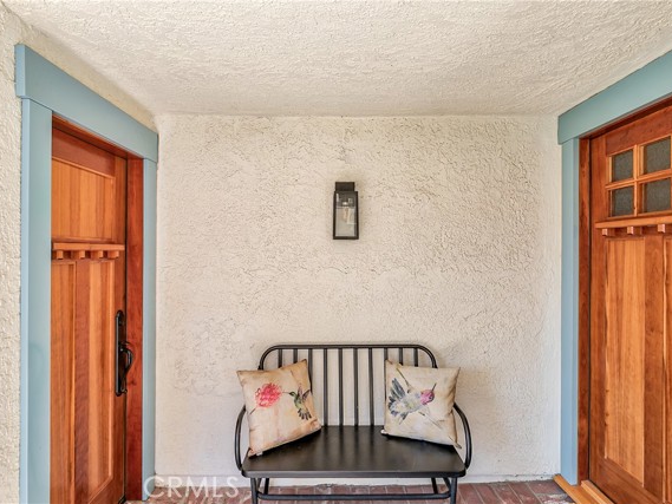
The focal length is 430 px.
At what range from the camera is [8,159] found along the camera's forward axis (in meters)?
1.54

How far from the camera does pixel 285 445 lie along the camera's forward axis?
2.41 metres

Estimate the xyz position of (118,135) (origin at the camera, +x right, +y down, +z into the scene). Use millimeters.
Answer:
(-1153, -621, 2325)

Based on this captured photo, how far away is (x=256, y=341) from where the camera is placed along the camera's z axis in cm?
283

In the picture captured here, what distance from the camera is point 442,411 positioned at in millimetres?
2443

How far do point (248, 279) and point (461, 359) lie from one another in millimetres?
1488

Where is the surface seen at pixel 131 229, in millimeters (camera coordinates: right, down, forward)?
(-1244, -136, 2667)

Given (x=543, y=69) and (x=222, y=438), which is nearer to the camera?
(x=543, y=69)

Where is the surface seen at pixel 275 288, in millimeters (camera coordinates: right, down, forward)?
(-391, 239, 2829)

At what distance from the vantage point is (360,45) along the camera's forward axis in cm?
185

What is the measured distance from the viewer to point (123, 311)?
8.71 feet

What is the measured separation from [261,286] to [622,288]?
6.97ft

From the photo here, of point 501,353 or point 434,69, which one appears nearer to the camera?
point 434,69

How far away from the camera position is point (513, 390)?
283 centimetres

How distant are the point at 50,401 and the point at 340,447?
1.43m

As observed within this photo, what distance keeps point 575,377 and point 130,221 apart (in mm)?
2919

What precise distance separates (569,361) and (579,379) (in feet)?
0.37

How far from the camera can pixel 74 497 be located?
7.07ft

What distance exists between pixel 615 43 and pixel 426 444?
85.7 inches

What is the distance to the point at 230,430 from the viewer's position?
2847 millimetres

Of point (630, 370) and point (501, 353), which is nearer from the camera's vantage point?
point (630, 370)
